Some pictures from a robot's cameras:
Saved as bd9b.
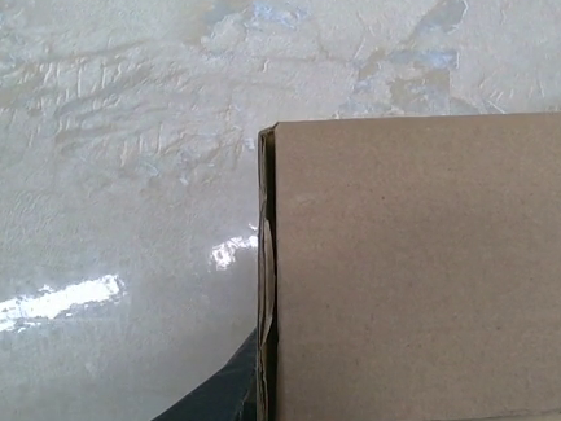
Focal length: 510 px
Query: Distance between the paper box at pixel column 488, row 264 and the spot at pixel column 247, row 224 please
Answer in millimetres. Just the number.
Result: 126
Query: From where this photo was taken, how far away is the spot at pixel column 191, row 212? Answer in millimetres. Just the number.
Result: 198
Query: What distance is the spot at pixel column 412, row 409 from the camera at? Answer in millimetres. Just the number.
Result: 74
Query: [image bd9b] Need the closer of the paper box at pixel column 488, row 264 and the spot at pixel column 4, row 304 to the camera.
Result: paper box at pixel column 488, row 264
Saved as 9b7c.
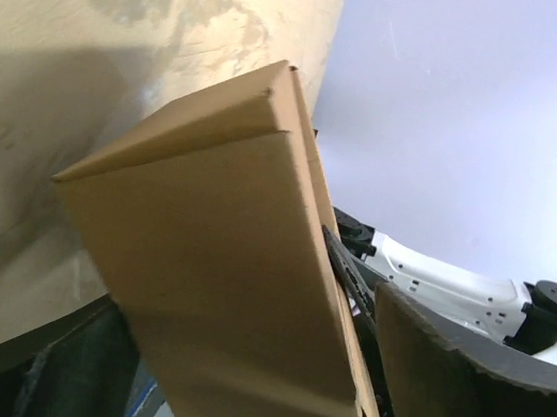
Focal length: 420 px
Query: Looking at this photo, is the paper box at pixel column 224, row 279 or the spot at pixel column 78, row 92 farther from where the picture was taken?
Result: spot at pixel column 78, row 92
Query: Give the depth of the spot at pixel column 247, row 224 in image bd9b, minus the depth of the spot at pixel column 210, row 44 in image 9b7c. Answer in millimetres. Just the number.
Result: -51
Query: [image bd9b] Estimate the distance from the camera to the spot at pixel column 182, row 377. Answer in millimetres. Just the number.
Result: 186
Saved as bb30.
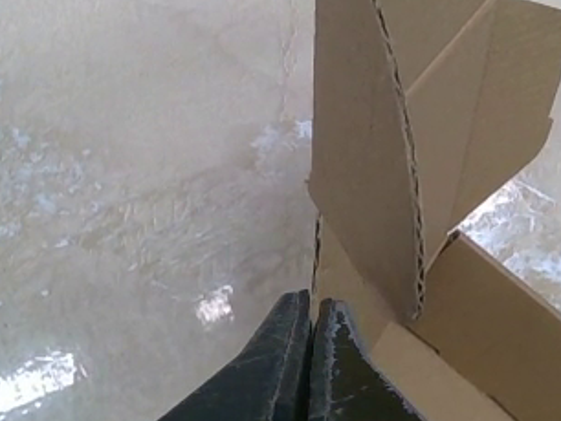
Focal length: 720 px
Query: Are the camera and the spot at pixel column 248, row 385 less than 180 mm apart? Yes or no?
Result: Yes.
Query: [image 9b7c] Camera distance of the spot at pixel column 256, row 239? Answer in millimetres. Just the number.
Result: 102
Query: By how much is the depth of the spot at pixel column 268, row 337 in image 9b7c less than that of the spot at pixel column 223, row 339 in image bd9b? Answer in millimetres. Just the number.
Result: 74
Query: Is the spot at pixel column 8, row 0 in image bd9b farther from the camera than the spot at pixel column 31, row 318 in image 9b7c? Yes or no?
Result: Yes.
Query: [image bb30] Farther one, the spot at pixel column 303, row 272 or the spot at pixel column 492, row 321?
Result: spot at pixel column 303, row 272
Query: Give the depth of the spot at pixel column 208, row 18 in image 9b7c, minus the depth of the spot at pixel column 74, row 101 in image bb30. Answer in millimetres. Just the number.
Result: -86
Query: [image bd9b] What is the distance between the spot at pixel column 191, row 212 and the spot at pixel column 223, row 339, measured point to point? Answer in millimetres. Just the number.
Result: 50
